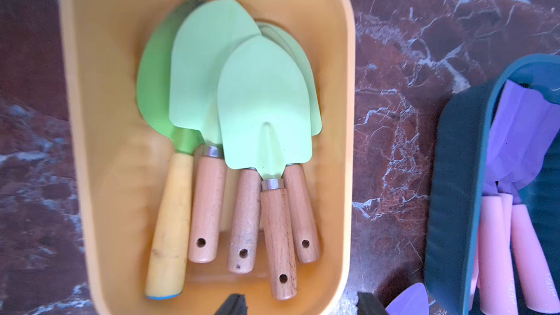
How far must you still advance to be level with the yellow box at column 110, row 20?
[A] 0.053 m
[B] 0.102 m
B
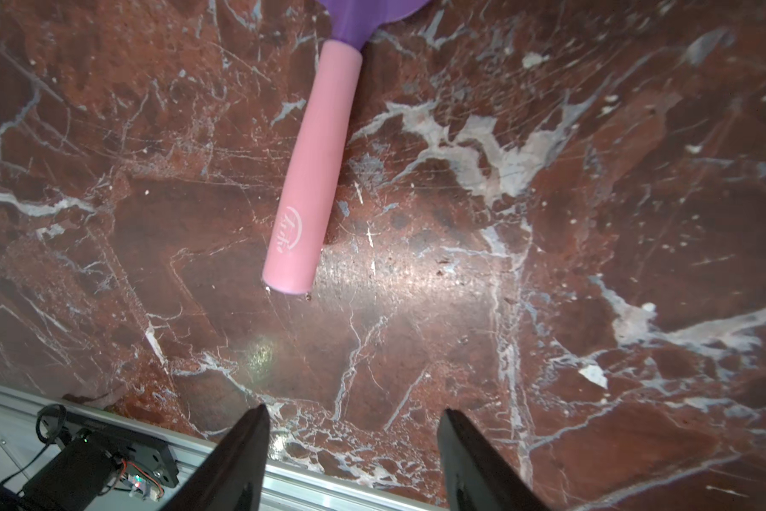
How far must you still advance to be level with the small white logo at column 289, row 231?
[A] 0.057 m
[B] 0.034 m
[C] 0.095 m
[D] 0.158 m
A
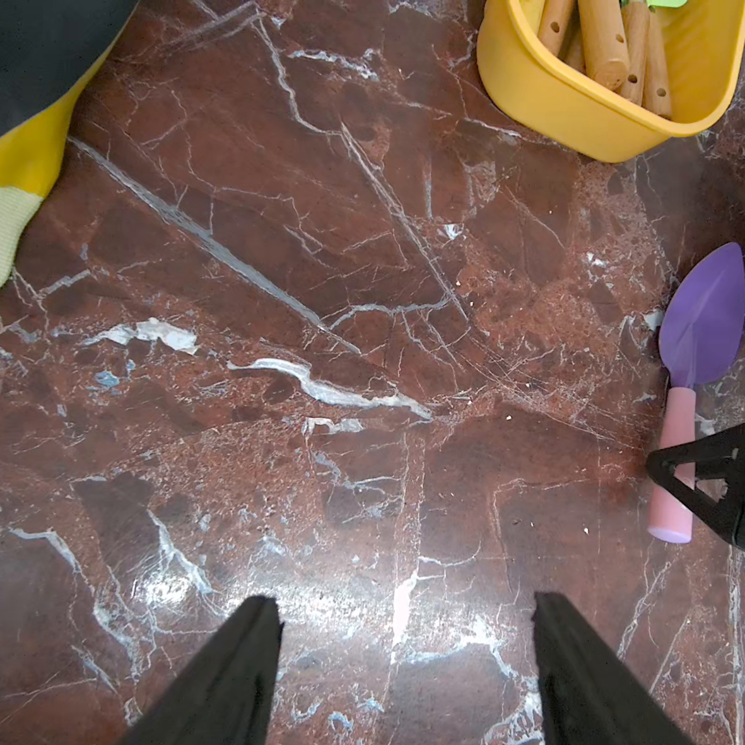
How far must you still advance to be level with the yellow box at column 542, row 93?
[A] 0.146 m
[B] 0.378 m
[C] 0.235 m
C
